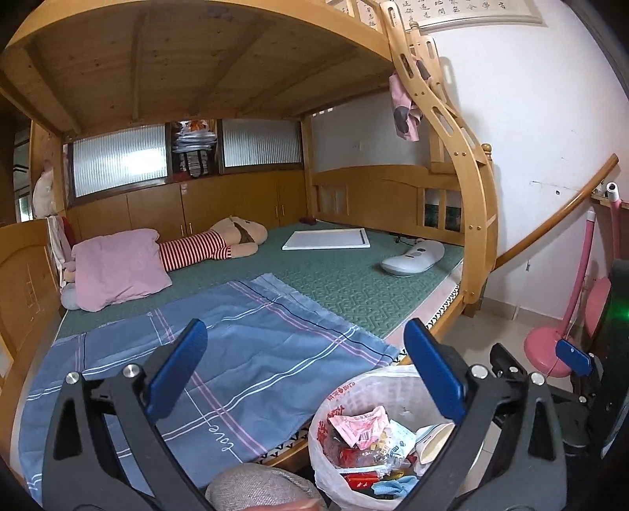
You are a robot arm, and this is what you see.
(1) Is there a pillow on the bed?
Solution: Yes, there is.
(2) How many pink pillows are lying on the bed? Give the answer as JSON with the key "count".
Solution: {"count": 1}
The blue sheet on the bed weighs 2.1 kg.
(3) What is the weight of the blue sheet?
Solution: The blue sheet weighs 2.1 kg.
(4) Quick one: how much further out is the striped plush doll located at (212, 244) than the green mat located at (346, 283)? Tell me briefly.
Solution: It's 387 millimeters deeper.
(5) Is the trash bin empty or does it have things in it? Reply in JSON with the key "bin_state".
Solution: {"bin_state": "has things in it"}
